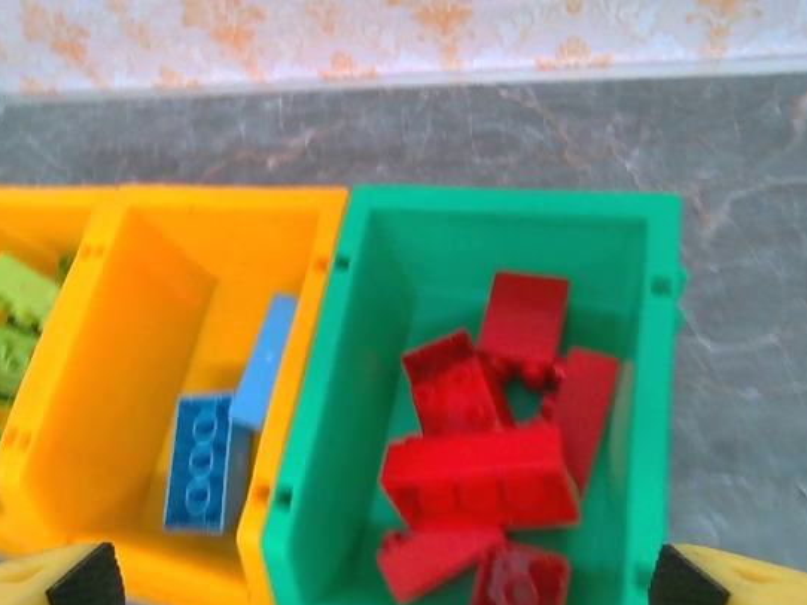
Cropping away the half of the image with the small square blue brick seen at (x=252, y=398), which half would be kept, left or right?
right
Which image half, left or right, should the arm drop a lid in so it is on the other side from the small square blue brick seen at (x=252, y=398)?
right
